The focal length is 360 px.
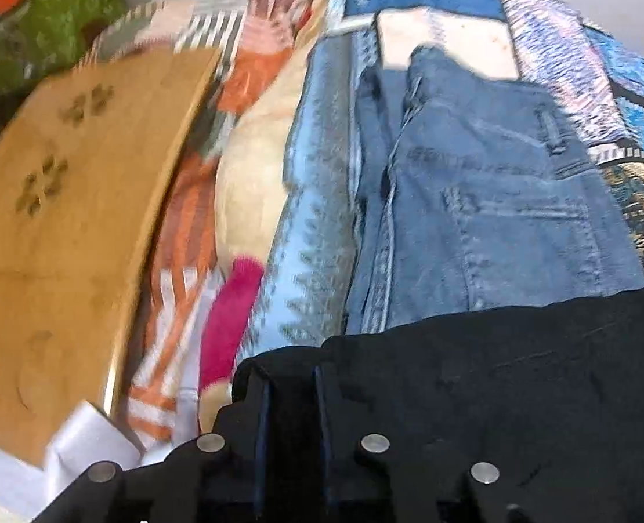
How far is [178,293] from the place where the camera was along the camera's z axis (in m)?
0.279

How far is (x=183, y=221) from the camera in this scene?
1.007 feet

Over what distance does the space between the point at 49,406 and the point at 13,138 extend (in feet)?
1.258

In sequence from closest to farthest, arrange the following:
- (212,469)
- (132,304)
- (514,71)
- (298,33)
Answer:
(212,469)
(132,304)
(514,71)
(298,33)

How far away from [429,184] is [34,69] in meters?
1.227

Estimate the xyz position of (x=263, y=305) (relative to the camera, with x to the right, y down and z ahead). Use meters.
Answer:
(-0.031, 0.023, 0.185)

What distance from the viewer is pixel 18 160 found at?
0.306 metres

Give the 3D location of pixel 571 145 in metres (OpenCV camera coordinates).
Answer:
(0.221, -0.105, 0.245)

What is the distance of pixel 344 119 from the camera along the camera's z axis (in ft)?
0.966

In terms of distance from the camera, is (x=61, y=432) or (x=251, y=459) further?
(x=61, y=432)

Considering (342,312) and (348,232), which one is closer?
(342,312)

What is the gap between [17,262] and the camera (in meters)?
0.242

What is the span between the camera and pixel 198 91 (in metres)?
0.352

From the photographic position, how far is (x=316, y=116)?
0.309m

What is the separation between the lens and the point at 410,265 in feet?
0.691

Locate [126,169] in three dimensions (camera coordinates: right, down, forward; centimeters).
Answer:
(-18.2, -9.0, 29.2)

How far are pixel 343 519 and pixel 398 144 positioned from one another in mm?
246

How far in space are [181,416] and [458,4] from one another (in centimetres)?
52.3

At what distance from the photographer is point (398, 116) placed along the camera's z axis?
26.3 cm

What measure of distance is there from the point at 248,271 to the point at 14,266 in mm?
247

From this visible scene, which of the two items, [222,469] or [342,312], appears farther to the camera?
[342,312]

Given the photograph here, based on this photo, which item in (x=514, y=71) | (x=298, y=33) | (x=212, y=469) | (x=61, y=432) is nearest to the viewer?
(x=212, y=469)

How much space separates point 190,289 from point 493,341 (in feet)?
0.758
